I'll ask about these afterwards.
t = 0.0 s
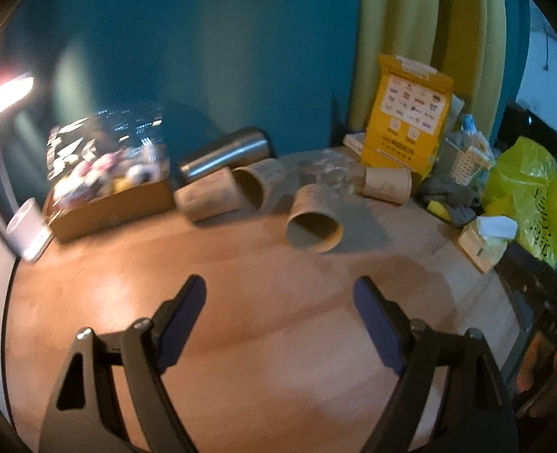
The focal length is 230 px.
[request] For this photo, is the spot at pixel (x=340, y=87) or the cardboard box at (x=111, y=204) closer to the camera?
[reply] The cardboard box at (x=111, y=204).
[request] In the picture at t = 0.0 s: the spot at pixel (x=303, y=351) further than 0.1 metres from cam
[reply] Yes.
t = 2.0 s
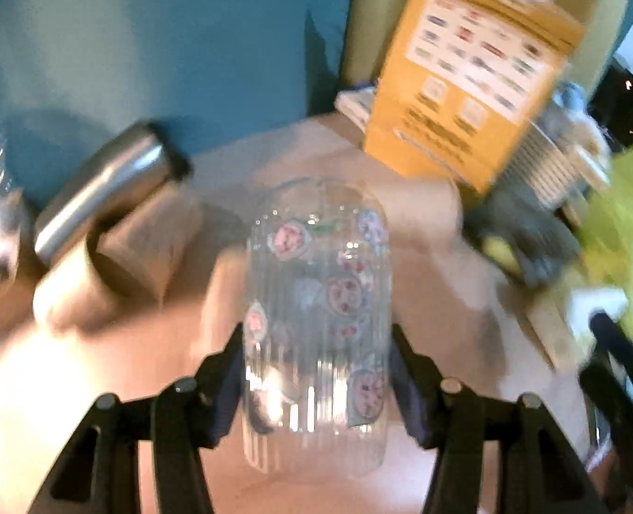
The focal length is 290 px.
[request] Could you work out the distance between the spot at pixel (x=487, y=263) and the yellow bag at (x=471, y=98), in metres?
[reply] About 0.179 metres.
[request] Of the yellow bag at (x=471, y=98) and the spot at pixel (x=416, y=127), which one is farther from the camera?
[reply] The spot at pixel (x=416, y=127).
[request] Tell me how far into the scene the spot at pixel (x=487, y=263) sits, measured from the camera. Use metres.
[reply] About 0.282 metres.
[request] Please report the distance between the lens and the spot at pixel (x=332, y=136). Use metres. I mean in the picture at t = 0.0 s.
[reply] About 0.527 metres.
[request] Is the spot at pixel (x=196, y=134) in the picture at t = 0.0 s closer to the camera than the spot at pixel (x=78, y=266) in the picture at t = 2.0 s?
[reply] No.
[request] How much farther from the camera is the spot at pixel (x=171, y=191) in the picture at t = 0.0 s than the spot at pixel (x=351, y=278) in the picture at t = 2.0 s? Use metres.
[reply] 0.244 metres.
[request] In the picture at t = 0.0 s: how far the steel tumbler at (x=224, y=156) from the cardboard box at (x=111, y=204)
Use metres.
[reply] About 0.208 metres.
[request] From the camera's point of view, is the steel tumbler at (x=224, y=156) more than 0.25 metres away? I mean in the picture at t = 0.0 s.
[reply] Yes.
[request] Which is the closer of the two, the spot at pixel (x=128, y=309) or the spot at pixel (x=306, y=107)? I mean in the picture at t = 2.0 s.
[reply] The spot at pixel (x=128, y=309).
